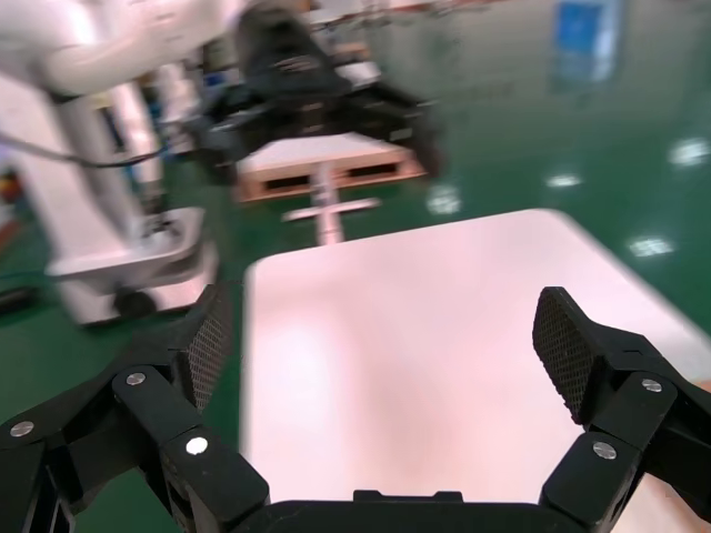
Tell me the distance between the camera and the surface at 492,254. approximately 83 centimeters
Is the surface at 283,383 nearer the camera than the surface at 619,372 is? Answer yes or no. no
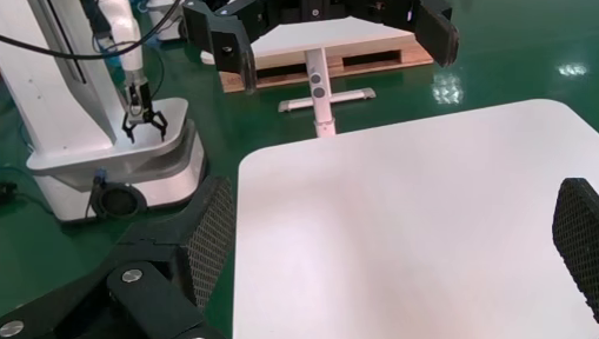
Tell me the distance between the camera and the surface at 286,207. approximately 74 centimeters
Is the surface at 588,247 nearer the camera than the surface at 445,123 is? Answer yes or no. yes
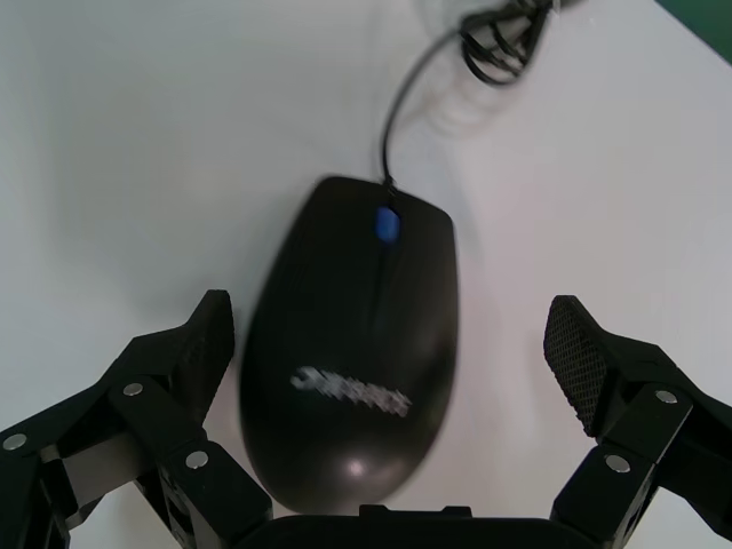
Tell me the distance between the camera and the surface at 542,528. approximately 7 centimeters
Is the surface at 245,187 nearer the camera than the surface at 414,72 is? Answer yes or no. yes
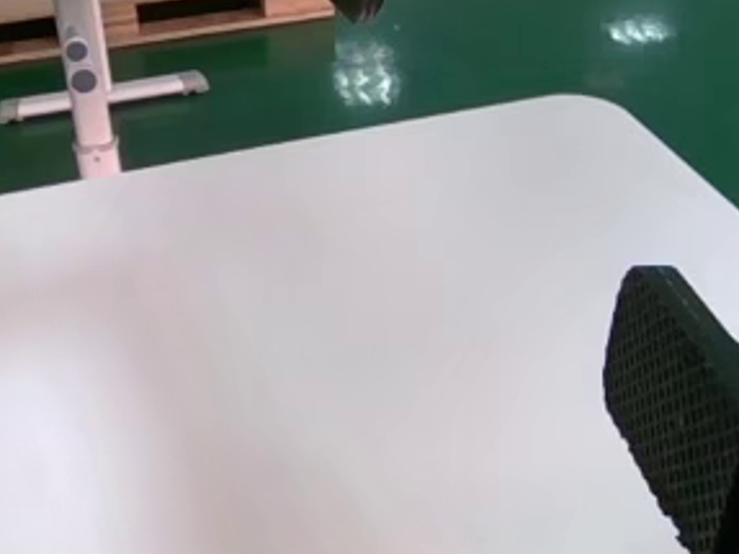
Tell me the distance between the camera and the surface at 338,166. approximately 89 centimeters
